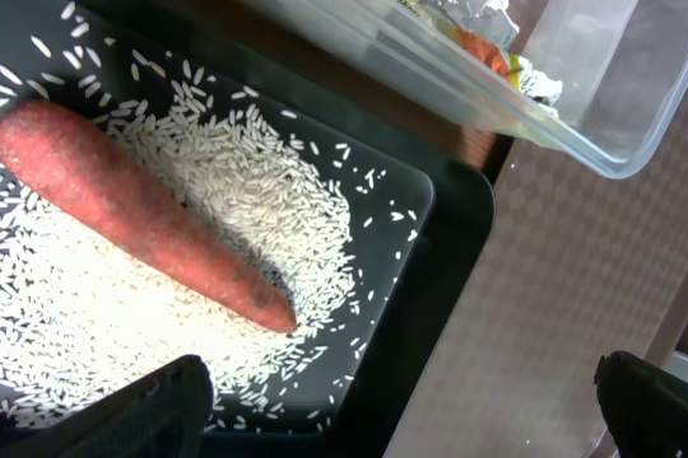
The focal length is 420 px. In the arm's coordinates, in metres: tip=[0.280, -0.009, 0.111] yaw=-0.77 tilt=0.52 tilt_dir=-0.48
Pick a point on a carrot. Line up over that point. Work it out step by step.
Carrot: at (61, 157)
Going straight down, the gripper lands at: (276, 233)
Gap right in the picture ≈ -0.069 m
Gap up in the picture ≈ 0.043 m
Picture right, in the arm's axes = (cos(yaw), sin(yaw)) = (cos(-0.77), sin(-0.77)) = (0.718, -0.696)
Picture up, in the arm's axes = (-sin(yaw), cos(yaw)) = (0.696, 0.718)
Move = gap right × picture right + gap up × picture up = -0.069 × (0.718, -0.696) + 0.043 × (0.696, 0.718) = (-0.020, 0.079) m
New position = tip + move = (0.280, -0.009) + (-0.020, 0.079) = (0.260, 0.070) m
Distance to move = √((-0.020)² + 0.079²) = 0.081 m
Lined up before the move (within 0.02 m)? 0.081 ≥ 0.02, so no
